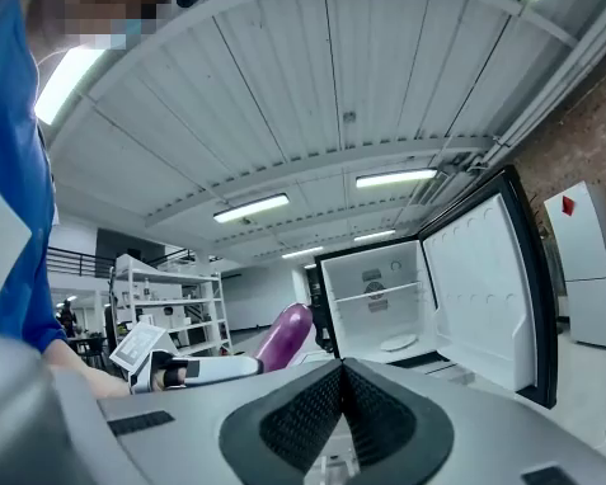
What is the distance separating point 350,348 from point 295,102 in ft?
6.887

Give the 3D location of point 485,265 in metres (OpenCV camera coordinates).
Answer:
(0.370, 0.038, 0.282)

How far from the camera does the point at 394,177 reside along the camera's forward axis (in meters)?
2.571

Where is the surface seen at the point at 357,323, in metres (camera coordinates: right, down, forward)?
(0.200, 0.305, 0.663)

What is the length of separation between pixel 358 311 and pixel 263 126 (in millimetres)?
2093

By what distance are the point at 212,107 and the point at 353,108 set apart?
138.7 centimetres

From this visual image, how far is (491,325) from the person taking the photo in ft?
0.858

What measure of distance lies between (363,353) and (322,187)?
293.1 centimetres

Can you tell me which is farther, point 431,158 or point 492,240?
point 431,158

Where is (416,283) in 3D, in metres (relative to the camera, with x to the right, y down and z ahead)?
(0.415, 0.148, 0.616)

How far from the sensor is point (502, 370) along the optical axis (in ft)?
0.669

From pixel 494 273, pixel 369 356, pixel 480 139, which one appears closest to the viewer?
pixel 494 273

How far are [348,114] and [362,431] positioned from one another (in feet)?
7.941

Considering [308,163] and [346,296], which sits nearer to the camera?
[346,296]

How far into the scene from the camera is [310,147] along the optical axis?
2.395m

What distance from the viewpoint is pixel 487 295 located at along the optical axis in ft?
0.915

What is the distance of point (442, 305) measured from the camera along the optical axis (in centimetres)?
46.0

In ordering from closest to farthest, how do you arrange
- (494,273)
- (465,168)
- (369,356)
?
1. (494,273)
2. (369,356)
3. (465,168)

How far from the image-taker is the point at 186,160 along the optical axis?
7.202ft

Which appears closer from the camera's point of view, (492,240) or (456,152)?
(492,240)

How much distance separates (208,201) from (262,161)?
1022mm

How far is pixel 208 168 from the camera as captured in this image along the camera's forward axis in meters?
2.440

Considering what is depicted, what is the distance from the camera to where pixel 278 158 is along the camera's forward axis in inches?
98.92
